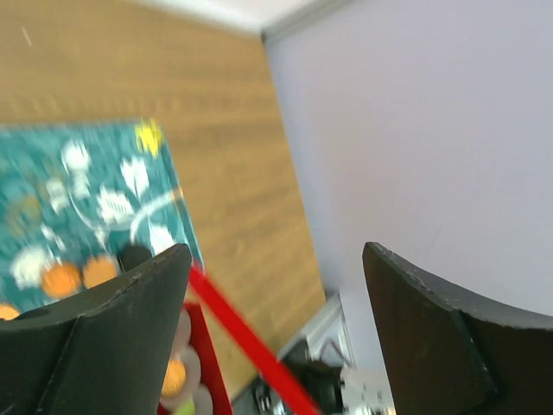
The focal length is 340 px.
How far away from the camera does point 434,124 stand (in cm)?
72.9

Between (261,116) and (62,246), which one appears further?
(261,116)

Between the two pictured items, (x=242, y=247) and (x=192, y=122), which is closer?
(x=192, y=122)

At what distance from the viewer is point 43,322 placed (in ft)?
0.21

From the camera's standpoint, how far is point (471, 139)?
700 mm

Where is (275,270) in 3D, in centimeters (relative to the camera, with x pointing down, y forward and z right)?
(13.3, 74.8, -1.0)

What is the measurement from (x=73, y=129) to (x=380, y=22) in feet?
2.15

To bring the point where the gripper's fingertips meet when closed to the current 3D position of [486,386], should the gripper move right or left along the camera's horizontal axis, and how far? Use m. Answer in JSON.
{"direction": "right", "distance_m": 0.041}

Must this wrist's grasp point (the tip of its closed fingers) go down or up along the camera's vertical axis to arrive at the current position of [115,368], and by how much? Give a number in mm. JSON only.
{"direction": "down", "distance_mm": 22}

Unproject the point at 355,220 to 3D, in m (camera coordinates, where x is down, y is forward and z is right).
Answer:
(0.026, 0.871, 0.196)

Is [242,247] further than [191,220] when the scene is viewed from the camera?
Yes

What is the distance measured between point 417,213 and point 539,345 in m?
0.79

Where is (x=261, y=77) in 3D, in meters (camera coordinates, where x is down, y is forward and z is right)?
(-0.320, 0.812, -0.044)

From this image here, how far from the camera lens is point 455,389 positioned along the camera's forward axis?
73 mm

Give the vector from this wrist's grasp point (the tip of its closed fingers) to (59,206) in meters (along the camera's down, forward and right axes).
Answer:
(-0.022, 0.261, -0.268)

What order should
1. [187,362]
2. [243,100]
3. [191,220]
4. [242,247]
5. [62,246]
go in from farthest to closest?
1. [243,100]
2. [242,247]
3. [191,220]
4. [187,362]
5. [62,246]

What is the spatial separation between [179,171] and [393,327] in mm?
517

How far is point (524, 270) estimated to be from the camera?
2.315 feet

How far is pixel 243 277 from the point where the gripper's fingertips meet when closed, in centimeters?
52.9

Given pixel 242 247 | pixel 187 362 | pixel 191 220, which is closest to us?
pixel 187 362

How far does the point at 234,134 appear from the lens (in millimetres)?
703

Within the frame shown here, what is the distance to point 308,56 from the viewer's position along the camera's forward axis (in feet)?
2.76

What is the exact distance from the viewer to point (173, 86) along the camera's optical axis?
58.7 cm

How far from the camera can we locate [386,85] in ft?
2.50

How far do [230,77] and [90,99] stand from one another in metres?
0.33

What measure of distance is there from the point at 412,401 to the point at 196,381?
49.2cm

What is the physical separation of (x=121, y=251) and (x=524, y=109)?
2.469 ft
